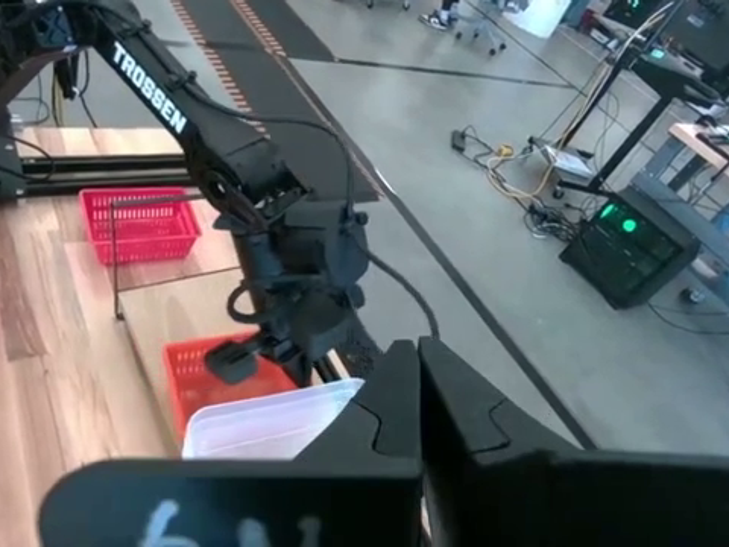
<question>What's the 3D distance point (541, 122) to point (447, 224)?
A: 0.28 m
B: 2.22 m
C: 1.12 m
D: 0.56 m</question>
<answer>B</answer>
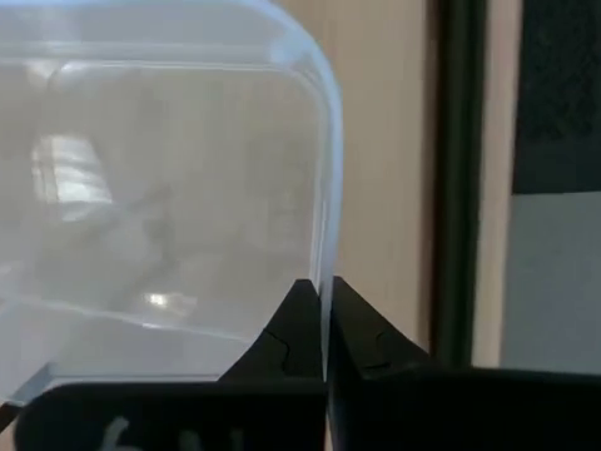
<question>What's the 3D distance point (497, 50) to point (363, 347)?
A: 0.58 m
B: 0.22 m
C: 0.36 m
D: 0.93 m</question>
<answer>B</answer>
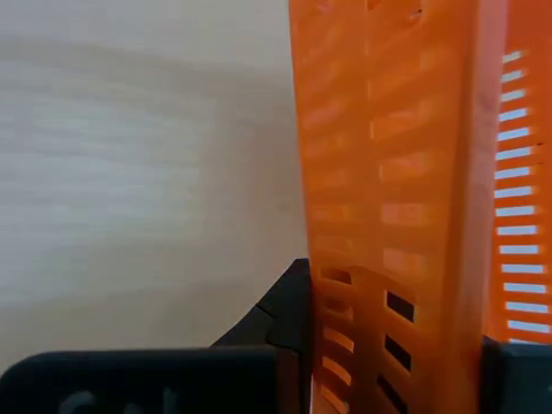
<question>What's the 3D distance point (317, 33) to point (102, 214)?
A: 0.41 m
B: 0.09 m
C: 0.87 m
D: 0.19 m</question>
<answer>B</answer>
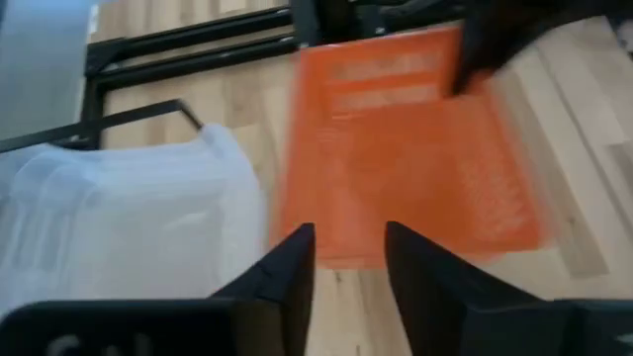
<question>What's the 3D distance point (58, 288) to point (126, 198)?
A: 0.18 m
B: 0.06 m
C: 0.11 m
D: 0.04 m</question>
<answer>C</answer>
